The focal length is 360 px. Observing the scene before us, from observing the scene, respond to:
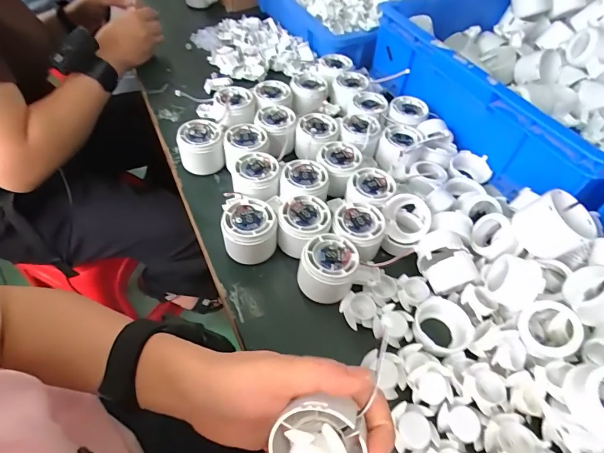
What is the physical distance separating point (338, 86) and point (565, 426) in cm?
50.5

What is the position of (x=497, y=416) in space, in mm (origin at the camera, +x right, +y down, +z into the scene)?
(168, 163, 311)

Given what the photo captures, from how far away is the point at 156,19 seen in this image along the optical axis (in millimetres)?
623

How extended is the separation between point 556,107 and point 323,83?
361 mm

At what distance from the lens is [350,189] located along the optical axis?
0.434 metres

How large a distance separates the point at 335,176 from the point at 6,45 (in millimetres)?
453

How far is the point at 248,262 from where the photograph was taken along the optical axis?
40.2 centimetres

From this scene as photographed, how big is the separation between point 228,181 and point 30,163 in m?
0.263

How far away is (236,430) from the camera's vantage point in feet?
0.745

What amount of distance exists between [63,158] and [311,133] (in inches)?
16.38

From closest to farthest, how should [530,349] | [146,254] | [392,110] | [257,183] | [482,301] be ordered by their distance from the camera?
1. [530,349]
2. [482,301]
3. [257,183]
4. [392,110]
5. [146,254]

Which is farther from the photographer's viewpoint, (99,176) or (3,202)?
(99,176)

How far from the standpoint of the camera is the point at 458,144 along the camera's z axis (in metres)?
0.533

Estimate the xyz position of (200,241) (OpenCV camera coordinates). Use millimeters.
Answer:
(-121, 17, 429)

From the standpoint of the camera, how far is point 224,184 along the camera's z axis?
48.7 cm

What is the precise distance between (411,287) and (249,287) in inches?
7.02

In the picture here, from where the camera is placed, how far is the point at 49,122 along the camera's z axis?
0.554m

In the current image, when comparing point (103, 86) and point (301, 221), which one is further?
point (103, 86)

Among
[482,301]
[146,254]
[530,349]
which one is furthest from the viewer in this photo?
[146,254]

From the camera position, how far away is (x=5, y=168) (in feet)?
1.577

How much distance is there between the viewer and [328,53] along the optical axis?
2.029 feet

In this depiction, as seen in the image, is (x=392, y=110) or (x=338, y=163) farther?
(x=392, y=110)

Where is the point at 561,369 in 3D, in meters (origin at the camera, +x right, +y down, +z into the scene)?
(0.231, 0.127, 0.323)
